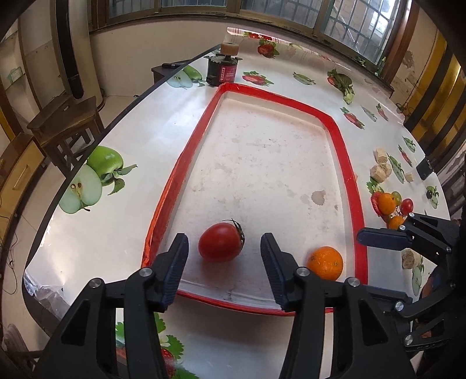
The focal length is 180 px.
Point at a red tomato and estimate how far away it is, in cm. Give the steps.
Position in the image: (221, 242)
Endpoints: (214, 224), (228, 261)
Apparent size = √((228 − 214)² + (261 − 224)²) = 40 px
True size ≈ 3.1 cm
Distance = focal length × true size ÷ apparent size = 180 × 3.1 ÷ 40 = 13.9 cm
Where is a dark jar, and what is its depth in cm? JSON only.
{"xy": [221, 70], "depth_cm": 28.1}
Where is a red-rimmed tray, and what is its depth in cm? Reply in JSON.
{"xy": [343, 163], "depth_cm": 21.5}
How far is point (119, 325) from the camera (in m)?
0.10
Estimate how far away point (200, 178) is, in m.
0.19
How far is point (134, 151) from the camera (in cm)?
19.4
